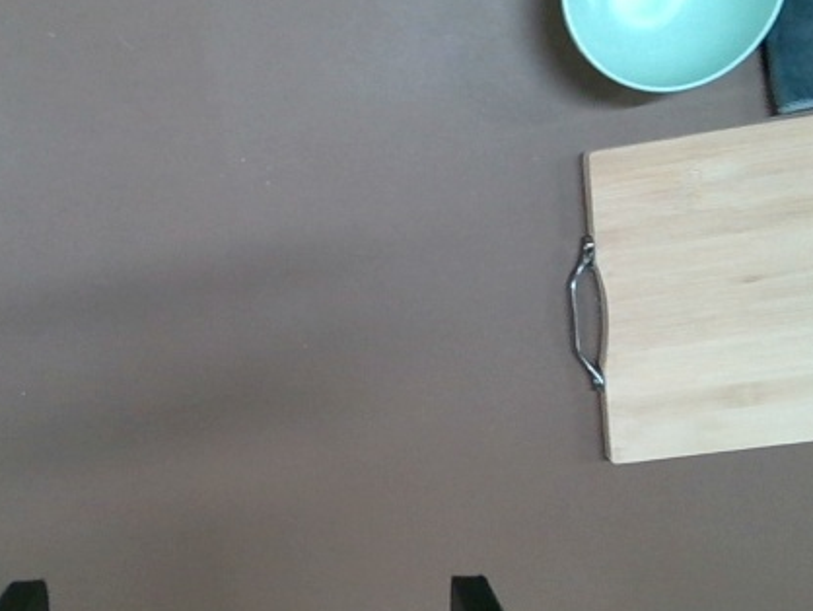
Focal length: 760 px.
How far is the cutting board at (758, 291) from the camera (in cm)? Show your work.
Actual span: about 23.3 cm
Opposite edges: (742, 129), (775, 444)
Span in the image = sqrt((775 - 742)^2 + (444 - 129)^2) = 317 px
Distance = focal length * actual span / span in the image = 760 * 23.3 / 317 = 55.9 cm
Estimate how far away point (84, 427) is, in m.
0.611
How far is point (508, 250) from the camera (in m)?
0.552
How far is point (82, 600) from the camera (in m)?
0.649
